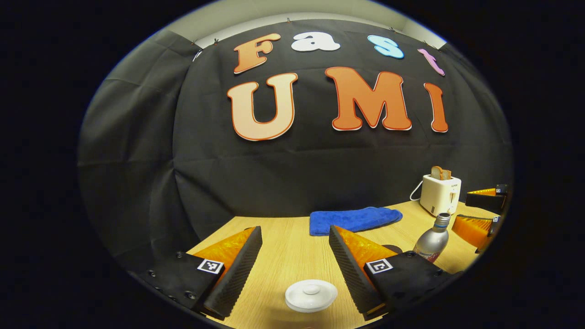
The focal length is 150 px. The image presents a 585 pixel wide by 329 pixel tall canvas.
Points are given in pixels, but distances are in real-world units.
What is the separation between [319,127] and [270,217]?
49.3cm

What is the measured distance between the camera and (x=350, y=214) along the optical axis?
534mm

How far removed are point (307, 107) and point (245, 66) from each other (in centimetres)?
39.4

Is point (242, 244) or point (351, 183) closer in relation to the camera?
point (242, 244)

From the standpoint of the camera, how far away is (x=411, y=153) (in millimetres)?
472

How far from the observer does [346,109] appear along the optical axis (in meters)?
0.49

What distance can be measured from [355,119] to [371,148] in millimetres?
144

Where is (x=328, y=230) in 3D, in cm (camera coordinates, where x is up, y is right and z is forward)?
(-25.1, 12.4, 46.1)

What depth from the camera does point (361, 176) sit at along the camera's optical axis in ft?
1.81

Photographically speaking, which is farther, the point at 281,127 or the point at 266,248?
the point at 281,127

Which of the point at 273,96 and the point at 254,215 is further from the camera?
the point at 254,215

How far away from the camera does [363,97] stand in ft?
1.51

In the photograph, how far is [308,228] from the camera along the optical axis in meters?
0.53

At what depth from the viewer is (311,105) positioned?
518 millimetres

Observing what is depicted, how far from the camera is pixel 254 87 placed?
0.53 meters

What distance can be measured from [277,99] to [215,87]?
13.09 inches

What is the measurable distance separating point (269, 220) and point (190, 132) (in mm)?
604

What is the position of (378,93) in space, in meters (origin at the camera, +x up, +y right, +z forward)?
(0.333, 0.337, 0.440)

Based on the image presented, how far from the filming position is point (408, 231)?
33.1 centimetres

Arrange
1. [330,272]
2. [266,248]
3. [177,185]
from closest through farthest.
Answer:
[330,272]
[266,248]
[177,185]

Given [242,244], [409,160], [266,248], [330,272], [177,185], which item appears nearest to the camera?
[242,244]

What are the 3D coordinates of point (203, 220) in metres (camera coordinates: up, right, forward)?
(-0.316, -0.473, 0.612)

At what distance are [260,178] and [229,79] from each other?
0.55 m
